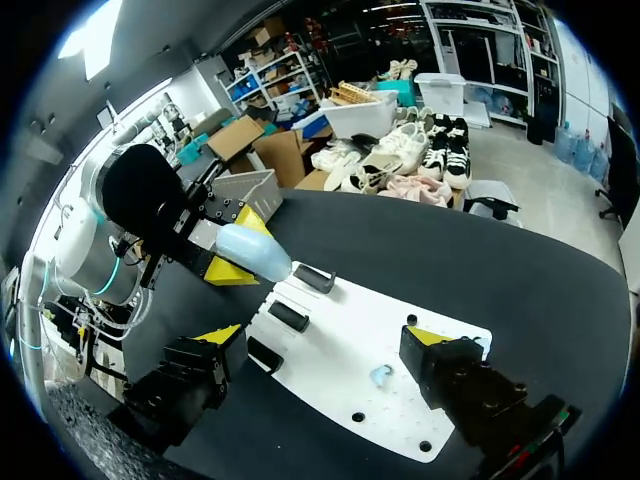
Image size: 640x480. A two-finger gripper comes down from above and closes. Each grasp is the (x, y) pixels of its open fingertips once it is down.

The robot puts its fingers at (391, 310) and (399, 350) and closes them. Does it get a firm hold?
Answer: No

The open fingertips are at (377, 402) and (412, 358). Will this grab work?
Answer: No

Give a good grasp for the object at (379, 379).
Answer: [[366, 365], [397, 380]]

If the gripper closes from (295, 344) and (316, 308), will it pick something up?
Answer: Yes

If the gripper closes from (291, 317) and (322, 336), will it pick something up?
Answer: No

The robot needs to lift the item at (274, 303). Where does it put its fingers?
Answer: [[283, 332], [301, 305]]

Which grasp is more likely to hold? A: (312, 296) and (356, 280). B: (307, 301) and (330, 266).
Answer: B

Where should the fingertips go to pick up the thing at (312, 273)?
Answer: [[309, 296], [326, 271]]

